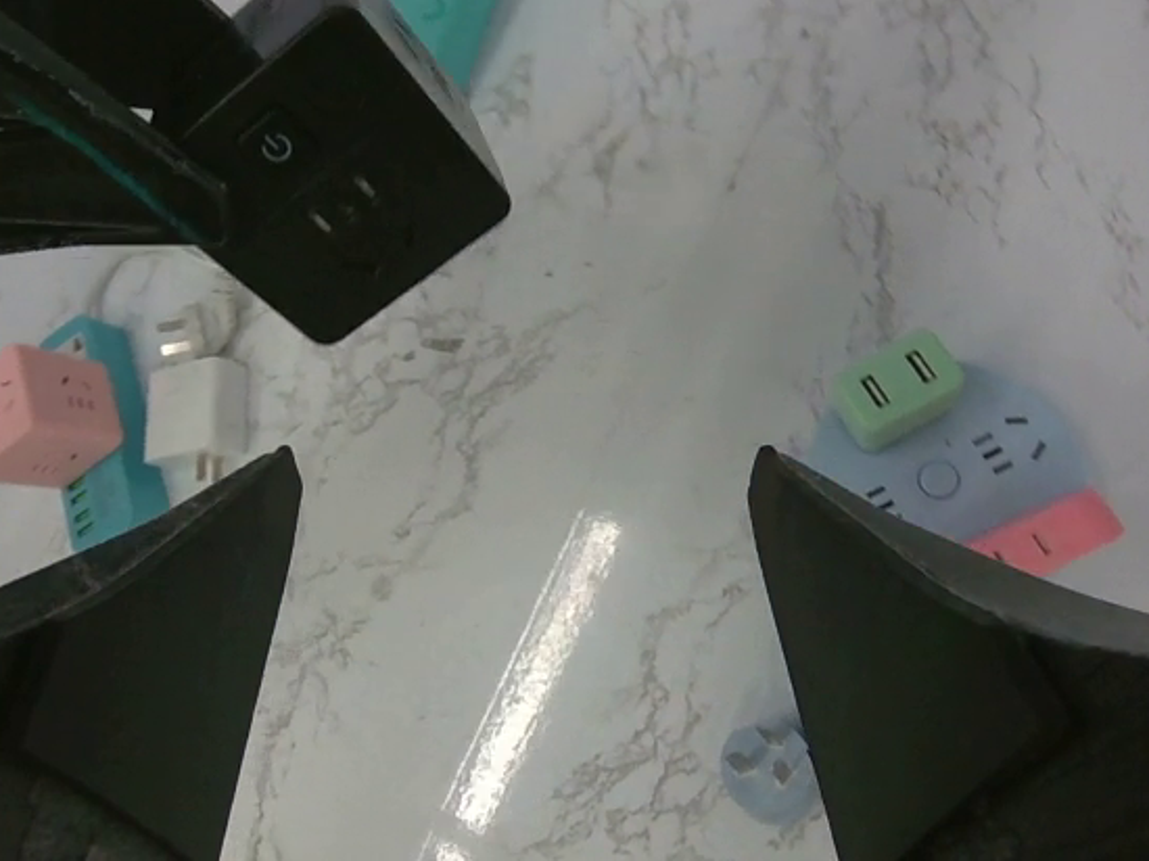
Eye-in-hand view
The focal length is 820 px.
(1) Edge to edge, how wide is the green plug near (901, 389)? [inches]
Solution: 1.7 inches
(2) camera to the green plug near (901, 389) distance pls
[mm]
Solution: 291 millimeters
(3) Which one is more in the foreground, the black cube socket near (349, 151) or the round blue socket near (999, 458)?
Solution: the black cube socket
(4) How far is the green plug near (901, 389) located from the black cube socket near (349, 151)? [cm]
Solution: 21.7 centimeters
